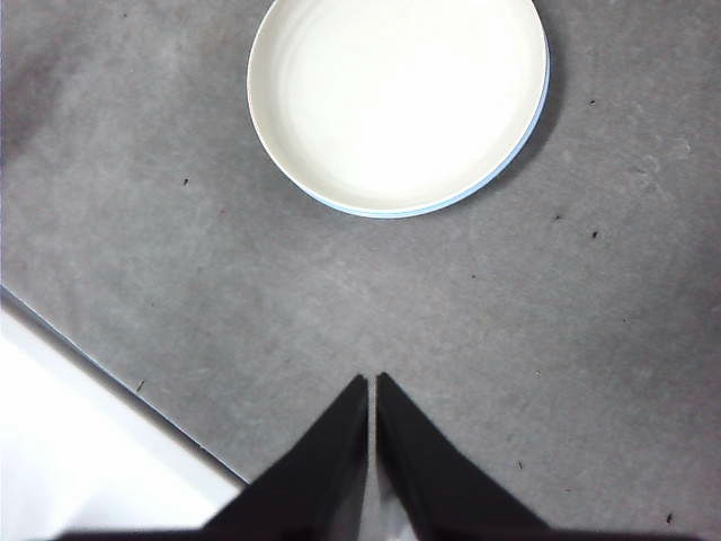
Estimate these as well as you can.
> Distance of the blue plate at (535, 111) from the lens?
Roughly 317mm.
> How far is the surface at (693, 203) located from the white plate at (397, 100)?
It comes to 202mm.
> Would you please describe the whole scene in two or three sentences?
A mottled grey surface with small dark specks fills most of the view, and an empty, round white dish sits on it near the top. A pale, smooth area lies beyond the edge of the surface at the lower left. The dark, blurry fingers of a gripper reach in from the bottom.
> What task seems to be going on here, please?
It's unclear; possibly approaching the dish.
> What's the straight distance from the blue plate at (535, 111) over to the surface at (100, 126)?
roughly 352mm
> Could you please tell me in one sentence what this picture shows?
It shows a round white dish with a light blue outer edge on a speckled grey surface, with a dark gripper at the bottom of the view.
